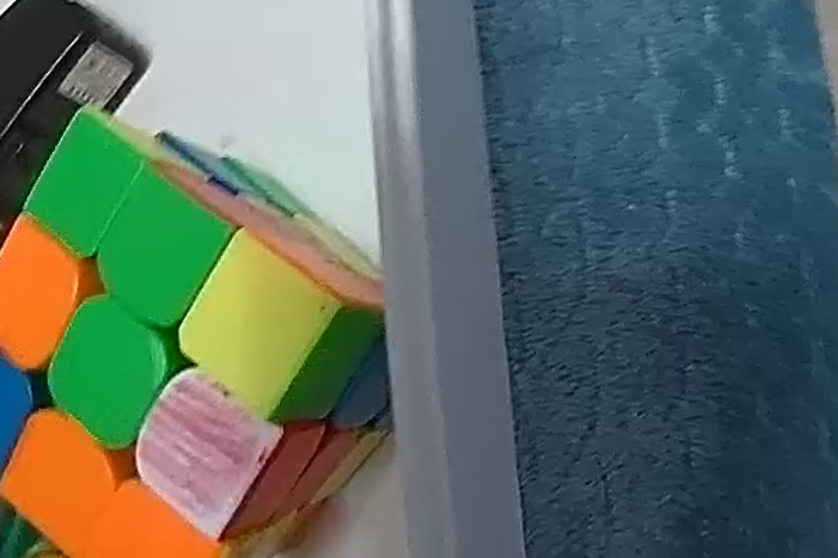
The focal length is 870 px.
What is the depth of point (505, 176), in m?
0.154
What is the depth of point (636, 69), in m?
0.151
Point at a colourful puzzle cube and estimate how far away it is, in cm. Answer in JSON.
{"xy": [276, 336], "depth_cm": 10.4}
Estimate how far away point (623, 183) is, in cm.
15.1
